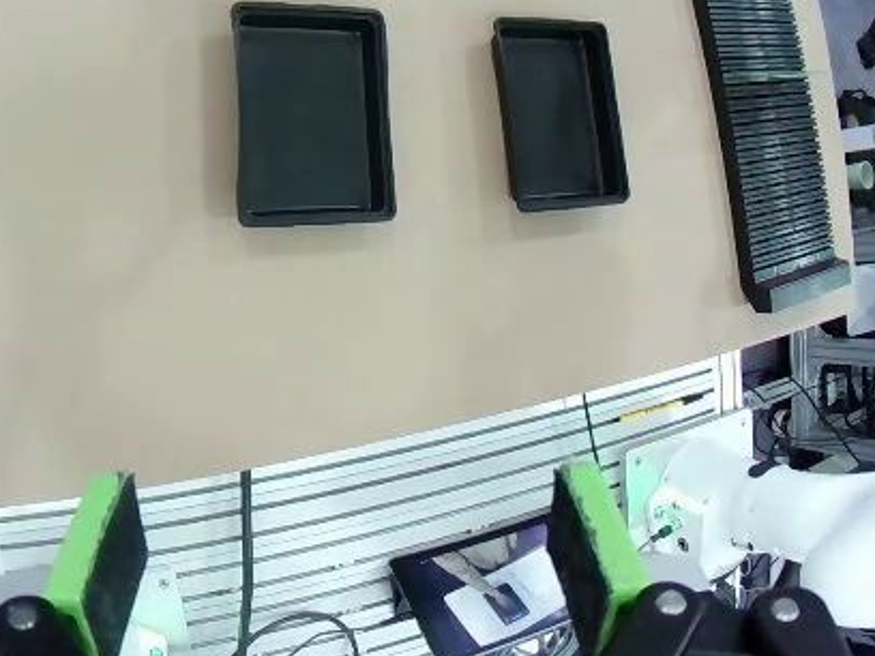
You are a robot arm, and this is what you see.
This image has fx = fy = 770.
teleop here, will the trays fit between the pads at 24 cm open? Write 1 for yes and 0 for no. 1
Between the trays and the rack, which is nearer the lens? Closer: the trays
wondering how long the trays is It's 19.0 cm long.
